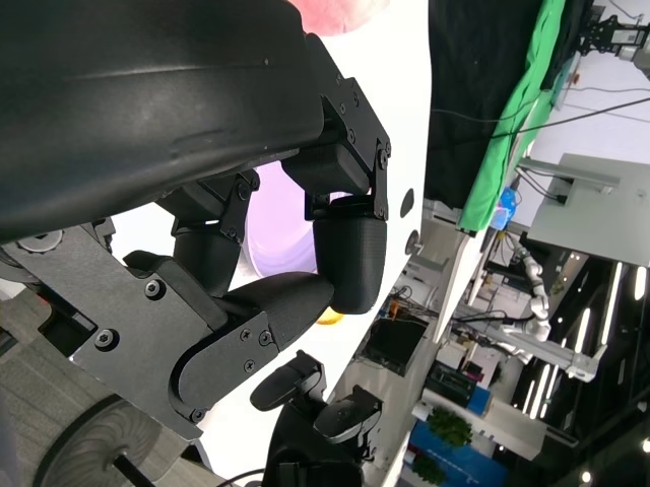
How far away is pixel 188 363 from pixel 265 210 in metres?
0.259

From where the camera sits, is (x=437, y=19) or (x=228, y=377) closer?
(x=228, y=377)

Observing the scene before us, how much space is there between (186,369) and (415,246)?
0.872 meters

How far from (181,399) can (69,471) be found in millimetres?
1385

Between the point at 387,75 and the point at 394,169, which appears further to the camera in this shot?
the point at 394,169

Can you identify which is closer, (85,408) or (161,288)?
(161,288)

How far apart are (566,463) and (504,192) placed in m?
4.645

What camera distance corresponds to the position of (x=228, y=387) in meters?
0.096

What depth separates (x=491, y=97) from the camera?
34.40 inches

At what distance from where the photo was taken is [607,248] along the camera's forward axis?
128.4 centimetres

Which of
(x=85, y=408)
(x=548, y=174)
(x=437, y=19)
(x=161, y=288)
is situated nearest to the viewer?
(x=161, y=288)

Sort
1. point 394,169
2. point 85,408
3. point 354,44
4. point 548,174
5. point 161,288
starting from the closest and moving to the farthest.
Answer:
point 161,288 < point 354,44 < point 394,169 < point 85,408 < point 548,174

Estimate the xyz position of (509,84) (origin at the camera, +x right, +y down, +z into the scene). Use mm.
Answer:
(376, -335, 840)

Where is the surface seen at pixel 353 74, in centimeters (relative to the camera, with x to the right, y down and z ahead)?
(2.4, -17.4, 41.1)

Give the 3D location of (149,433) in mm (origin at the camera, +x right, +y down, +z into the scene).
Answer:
(-618, 651, 1364)

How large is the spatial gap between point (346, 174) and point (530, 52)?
0.847 m

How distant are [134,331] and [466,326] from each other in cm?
281.3

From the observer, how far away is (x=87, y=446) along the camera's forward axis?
114.6cm

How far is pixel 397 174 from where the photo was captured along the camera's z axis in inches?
25.49

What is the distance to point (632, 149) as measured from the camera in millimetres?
1897

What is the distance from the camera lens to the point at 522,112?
0.952 metres

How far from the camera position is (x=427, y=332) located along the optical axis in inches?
116.90

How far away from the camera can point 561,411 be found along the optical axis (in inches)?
192.69
